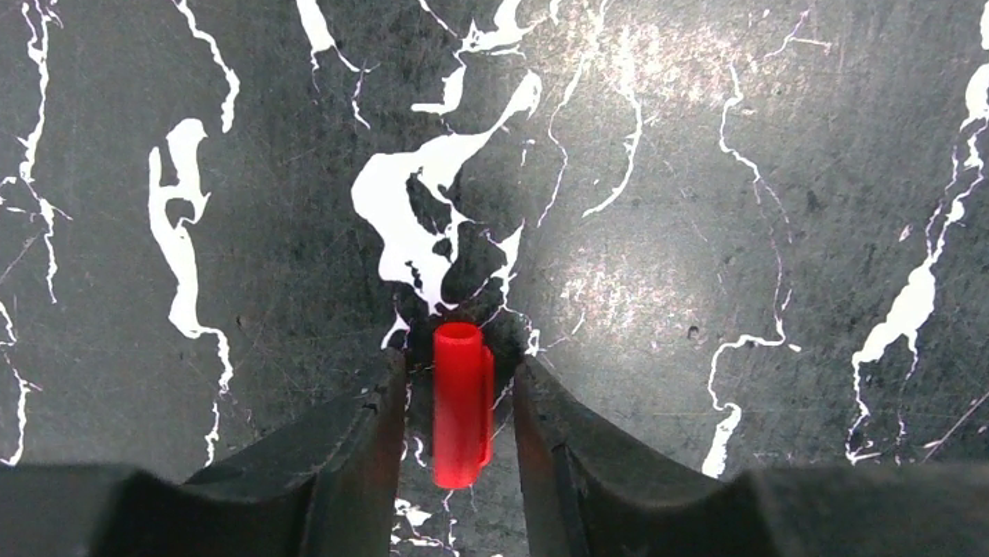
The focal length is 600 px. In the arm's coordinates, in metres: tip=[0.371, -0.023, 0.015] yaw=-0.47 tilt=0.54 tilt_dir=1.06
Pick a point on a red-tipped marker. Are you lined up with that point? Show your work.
Red-tipped marker: at (462, 426)
Going straight down, the gripper lands at: (456, 365)
Offset right in the picture ≈ 0.001 m
Offset up in the picture ≈ -0.012 m
Picture right, in the arm's axes = (cos(yaw), sin(yaw)) = (cos(-0.47), sin(-0.47)) = (0.892, -0.453)
Picture up, in the arm's axes = (-sin(yaw), cos(yaw)) = (0.453, 0.892)
Move = offset right × picture right + offset up × picture up = 0.001 × (0.892, -0.453) + (-0.012) × (0.453, 0.892) = (-0.005, -0.011) m
Goal = tip + move = (0.371, -0.023) + (-0.005, -0.011) = (0.366, -0.034) m
Distance to move = √((-0.005)² + (-0.011)²) = 0.012 m
Lined up (within 0.02 m)? 0.012 < 0.02, so yes
